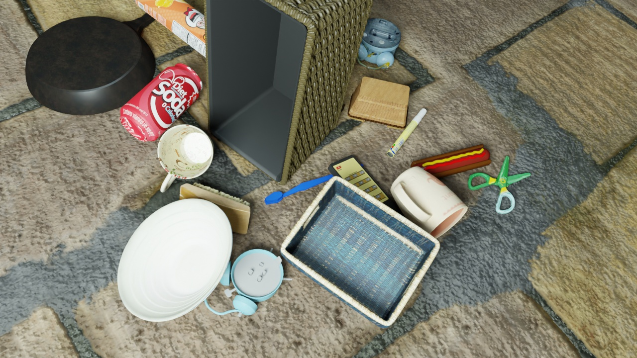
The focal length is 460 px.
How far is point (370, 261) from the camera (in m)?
0.63
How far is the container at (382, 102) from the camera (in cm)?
84.9
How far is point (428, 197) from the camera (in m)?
0.68
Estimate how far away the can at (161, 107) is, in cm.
79.0
